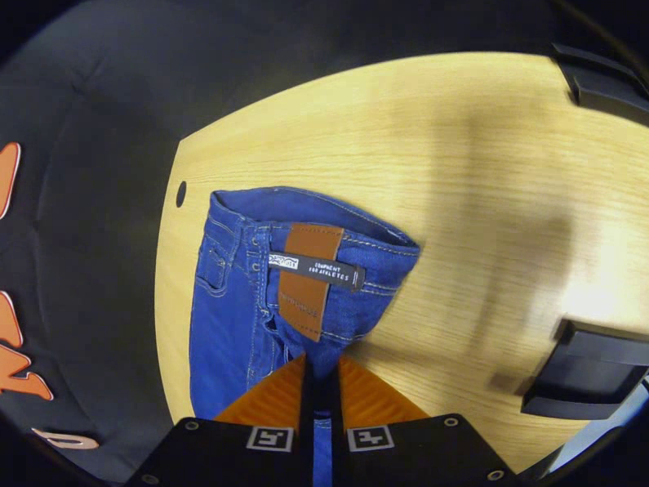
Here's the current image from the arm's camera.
does the waist @ (313,239) exceed 6 centimeters in distance from the camera
A. Yes B. No
=> A
What's the z-distance of point (465,263) from the camera?
A. 22 centimeters B. 3 centimeters C. 12 centimeters D. 6 centimeters
=> C
Depth reading at point (205,202)?
A. 18 centimeters B. 63 centimeters C. 119 centimeters D. 33 centimeters
=> D
Distance between the waist @ (313,239) and point (330,328) please
A. 6 centimeters B. 1 centimeter C. 4 centimeters D. 2 centimeters
=> A
Is point (309,260) less than 34 centimeters from the camera?
A. No B. Yes
=> B
How much farther away does point (255,88) sit than point (330,328)?
A. 73 centimeters B. 36 centimeters
=> B
